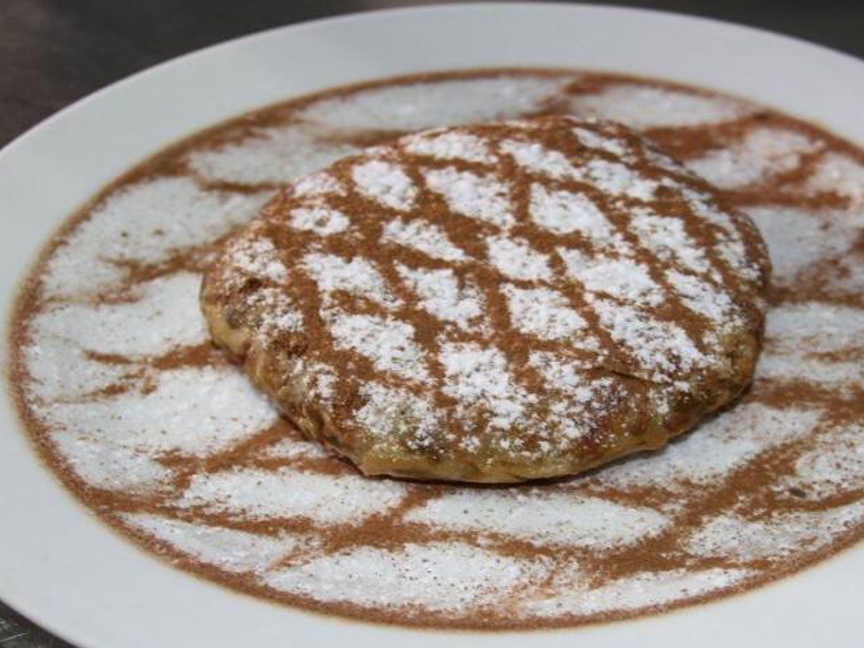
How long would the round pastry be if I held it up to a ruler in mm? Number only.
130
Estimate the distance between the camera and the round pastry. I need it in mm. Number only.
469
